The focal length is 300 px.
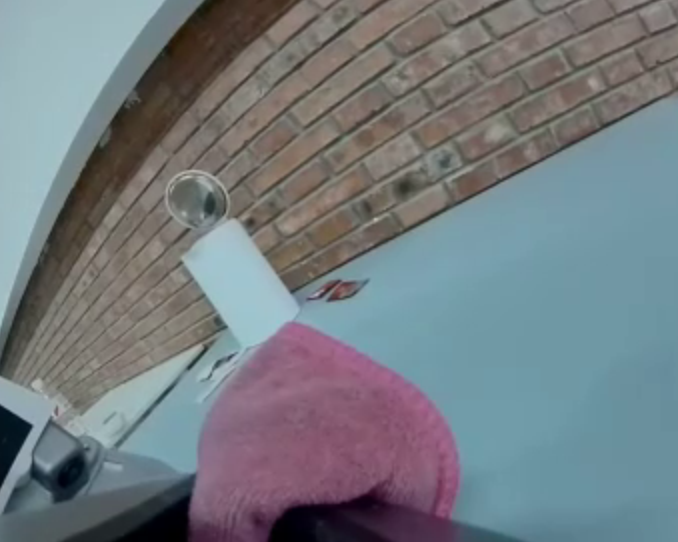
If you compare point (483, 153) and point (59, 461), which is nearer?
point (59, 461)

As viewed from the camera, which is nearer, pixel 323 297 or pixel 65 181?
pixel 323 297

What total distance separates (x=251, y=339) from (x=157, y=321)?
58.0 centimetres

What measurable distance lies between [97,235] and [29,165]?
0.327 m

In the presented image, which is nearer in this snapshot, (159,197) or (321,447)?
(321,447)

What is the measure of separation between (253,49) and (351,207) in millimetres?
410

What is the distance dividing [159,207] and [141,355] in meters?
0.620

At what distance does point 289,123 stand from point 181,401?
0.618 m

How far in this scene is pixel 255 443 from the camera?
78 mm

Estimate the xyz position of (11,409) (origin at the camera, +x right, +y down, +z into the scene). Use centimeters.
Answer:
(-13.9, 5.7, 7.0)

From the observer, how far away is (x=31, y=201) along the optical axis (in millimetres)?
645

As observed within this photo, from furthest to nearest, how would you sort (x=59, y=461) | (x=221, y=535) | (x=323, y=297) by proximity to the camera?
(x=323, y=297) > (x=59, y=461) > (x=221, y=535)

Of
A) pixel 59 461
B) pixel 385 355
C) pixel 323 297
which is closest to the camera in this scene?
pixel 59 461

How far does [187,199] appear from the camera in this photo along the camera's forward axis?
55.6 centimetres

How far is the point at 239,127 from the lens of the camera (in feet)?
2.143

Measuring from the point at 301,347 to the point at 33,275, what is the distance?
160.1 cm

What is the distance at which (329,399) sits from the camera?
0.298 feet

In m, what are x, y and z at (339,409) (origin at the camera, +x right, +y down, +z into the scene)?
(0.002, 0.042, 0.088)

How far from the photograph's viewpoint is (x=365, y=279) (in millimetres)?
550

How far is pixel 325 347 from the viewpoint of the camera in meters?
0.107

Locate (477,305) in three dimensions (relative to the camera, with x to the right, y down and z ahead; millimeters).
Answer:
(136, 30, 303)

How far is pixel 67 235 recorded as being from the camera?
0.823 metres

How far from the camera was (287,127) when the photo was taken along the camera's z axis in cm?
64.4
